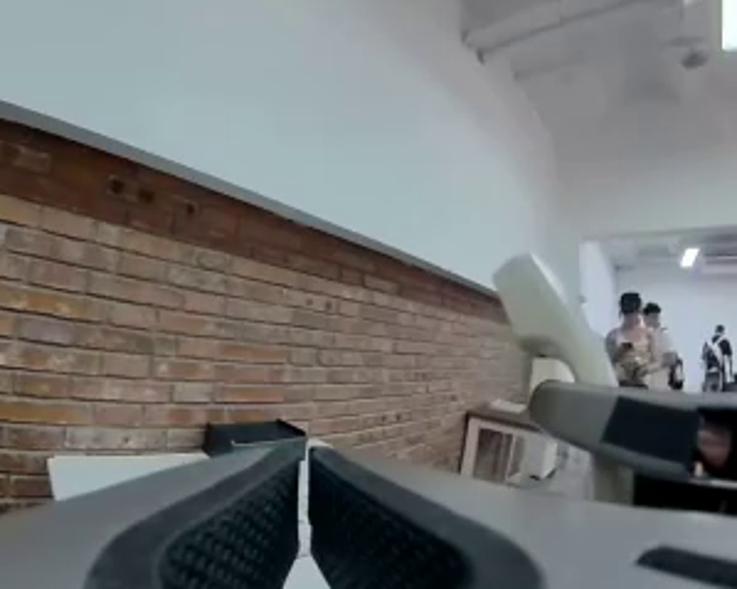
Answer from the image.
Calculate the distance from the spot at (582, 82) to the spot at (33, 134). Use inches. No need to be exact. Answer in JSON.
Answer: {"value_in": 143}
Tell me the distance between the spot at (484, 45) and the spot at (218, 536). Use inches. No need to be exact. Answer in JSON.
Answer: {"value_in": 103}
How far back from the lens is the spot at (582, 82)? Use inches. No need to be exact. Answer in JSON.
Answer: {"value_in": 107}
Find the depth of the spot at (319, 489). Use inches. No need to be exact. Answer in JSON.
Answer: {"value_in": 4}
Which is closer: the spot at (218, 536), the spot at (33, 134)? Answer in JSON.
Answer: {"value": "spot at (218, 536)"}
